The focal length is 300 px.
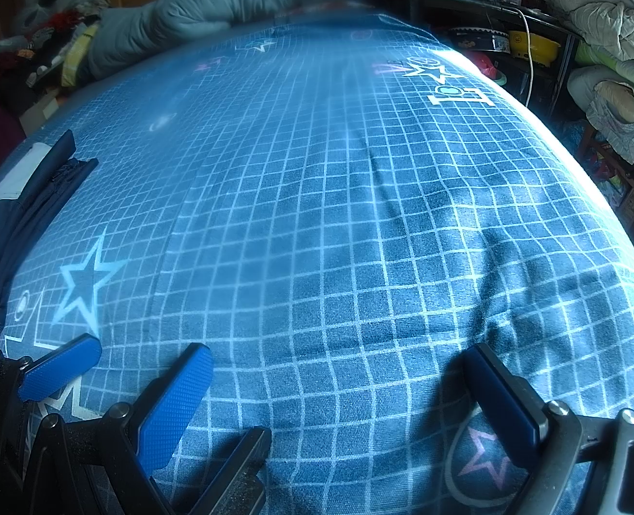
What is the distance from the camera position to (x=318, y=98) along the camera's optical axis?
26.1cm

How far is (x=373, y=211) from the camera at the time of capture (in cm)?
15.1

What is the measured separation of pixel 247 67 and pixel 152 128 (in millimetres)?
190

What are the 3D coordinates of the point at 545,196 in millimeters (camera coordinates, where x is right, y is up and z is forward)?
(130, 37, 134)

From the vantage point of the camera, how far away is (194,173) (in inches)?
8.49

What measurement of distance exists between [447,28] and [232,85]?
860mm

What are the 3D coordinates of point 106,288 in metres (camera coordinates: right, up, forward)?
(-0.134, -0.018, 0.157)

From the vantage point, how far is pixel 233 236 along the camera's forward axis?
16.1 centimetres

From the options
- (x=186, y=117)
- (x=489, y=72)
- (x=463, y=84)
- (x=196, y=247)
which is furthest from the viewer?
(x=489, y=72)

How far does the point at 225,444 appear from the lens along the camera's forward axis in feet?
0.307

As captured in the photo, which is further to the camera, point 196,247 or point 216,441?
point 196,247

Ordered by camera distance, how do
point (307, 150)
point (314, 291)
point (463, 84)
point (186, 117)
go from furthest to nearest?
point (186, 117)
point (463, 84)
point (307, 150)
point (314, 291)

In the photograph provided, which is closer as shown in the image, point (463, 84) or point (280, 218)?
point (280, 218)

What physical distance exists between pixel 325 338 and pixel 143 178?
0.737 ft

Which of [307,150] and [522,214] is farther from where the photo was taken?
[307,150]

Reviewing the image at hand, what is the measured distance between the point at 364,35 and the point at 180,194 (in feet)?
1.538

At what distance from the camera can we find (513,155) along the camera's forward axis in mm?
160

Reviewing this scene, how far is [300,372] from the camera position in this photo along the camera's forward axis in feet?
0.353

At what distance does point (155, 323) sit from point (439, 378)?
5.23 inches

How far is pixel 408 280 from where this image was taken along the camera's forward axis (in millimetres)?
122

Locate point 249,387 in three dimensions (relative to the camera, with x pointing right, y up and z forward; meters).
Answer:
(-0.027, -0.050, 0.107)

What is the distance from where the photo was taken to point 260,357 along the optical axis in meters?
0.115

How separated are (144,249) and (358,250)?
13.3 centimetres
